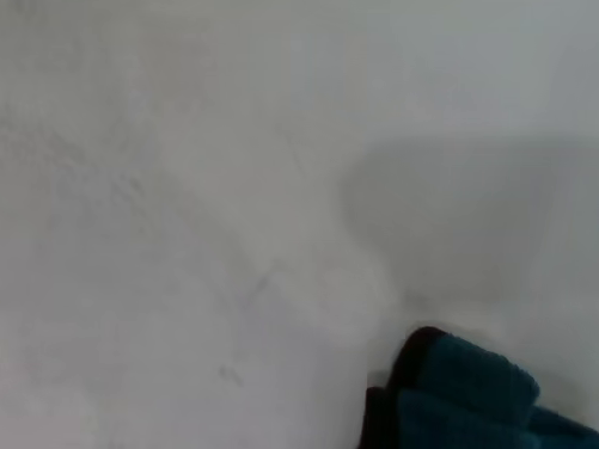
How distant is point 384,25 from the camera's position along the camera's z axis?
0.765 ft

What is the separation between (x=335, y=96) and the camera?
22.6cm

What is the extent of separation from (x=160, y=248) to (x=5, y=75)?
2.49 inches

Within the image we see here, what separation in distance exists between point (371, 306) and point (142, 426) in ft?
0.250

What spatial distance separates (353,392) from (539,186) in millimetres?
93

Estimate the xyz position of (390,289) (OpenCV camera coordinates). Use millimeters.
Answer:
(28, 20, 225)

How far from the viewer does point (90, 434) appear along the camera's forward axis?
20.1cm

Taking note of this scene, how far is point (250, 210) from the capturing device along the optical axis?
0.705 ft

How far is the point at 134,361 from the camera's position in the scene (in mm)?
205

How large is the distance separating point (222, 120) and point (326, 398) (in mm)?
89

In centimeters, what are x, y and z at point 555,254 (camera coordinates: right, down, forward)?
(8.5, 1.0, 24.2)

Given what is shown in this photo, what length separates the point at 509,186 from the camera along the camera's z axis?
239mm

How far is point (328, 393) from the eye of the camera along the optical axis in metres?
0.217

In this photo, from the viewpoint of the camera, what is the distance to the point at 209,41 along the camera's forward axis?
21.7cm

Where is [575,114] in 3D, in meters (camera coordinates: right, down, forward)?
(0.094, -0.037, 0.249)

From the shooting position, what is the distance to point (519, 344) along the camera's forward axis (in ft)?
0.778

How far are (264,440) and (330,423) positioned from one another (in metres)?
0.020

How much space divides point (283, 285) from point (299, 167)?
0.119 ft
